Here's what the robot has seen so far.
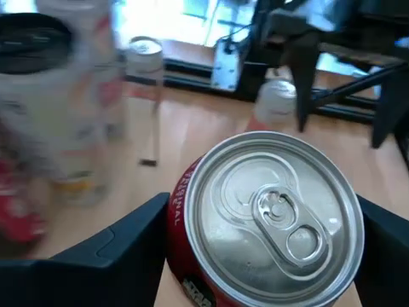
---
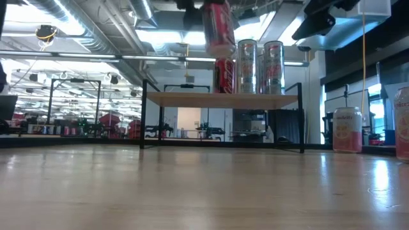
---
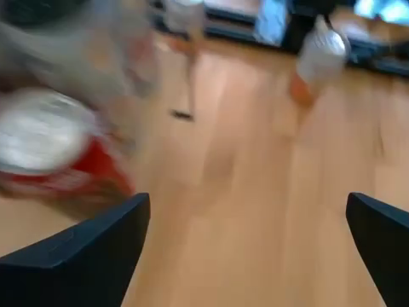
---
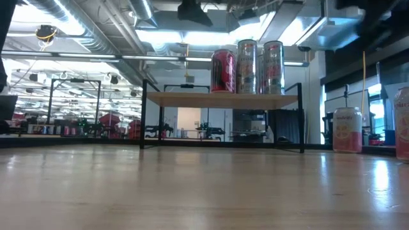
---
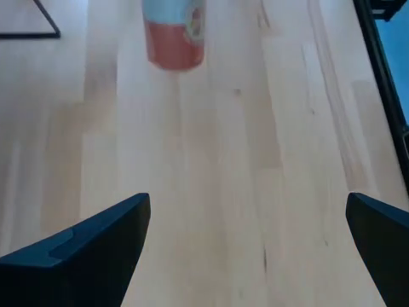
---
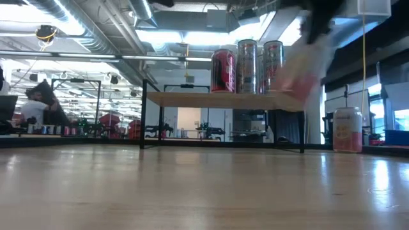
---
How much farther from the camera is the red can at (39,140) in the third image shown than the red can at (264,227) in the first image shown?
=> 3.2 inches
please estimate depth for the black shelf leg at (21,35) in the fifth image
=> 17.3 inches
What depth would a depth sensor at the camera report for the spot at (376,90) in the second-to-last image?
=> 17.4 inches
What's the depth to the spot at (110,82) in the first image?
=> 9.7 inches
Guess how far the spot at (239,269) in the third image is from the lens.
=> 14.9 inches
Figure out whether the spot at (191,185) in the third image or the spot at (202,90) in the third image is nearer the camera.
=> The spot at (191,185) in the third image
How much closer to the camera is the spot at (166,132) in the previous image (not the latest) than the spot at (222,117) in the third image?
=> 3.1 inches
